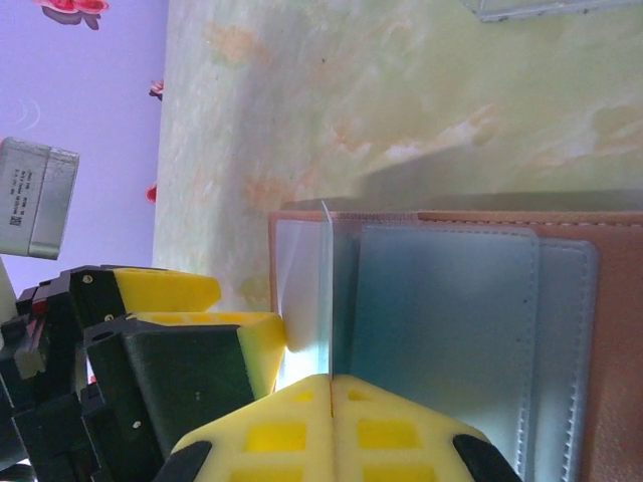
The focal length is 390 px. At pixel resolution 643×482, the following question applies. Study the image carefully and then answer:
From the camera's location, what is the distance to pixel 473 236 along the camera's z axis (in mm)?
91

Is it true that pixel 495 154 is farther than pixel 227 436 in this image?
Yes

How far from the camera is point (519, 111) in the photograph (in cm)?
8.9

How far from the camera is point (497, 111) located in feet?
0.309

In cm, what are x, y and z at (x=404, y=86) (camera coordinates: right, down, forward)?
(2.5, -4.9, 12.4)

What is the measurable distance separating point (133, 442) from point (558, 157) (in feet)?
0.473

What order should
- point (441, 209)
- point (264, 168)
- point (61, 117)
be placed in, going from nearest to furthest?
point (441, 209) → point (264, 168) → point (61, 117)

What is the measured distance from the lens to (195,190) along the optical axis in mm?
364

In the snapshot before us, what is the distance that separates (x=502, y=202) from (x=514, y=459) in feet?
0.183

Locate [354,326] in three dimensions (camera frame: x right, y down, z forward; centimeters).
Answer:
(1.0, 2.9, 13.1)

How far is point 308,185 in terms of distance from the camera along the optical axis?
6.88 inches

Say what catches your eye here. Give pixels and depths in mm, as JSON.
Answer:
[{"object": "open card holder", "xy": [452, 331], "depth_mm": 95}, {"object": "thin credit card", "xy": [328, 291], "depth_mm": 139}, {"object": "green bench", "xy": [402, 100], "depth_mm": 124}]

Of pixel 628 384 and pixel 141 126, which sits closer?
pixel 628 384

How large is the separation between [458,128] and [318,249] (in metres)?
0.069

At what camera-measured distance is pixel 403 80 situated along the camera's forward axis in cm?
12.4

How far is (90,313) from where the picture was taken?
217 mm

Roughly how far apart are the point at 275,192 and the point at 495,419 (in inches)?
5.93

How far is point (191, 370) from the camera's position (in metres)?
0.129
